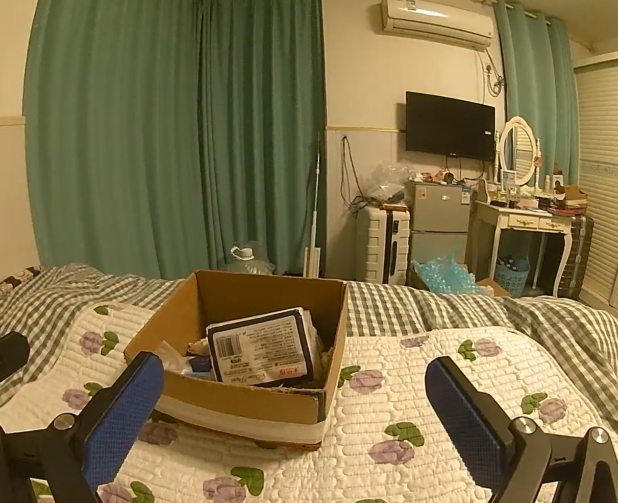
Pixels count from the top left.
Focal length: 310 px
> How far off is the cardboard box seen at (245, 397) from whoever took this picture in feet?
about 0.8 ft
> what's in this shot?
A bedroom seen from over a bed, with an open box holding a labelled packet on a quilted floral cover between two gripper fingers, and curtains, a TV and a dressing table behind.
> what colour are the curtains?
Teal green
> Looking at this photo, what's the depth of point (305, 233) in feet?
about 7.6 ft
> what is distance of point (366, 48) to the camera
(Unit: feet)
about 6.3 ft
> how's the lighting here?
Warm, fairly dim indoor light
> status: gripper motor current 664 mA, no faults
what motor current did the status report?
The gripper motor current is 664 mA.
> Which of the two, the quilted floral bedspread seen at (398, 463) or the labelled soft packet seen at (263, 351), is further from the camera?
the labelled soft packet
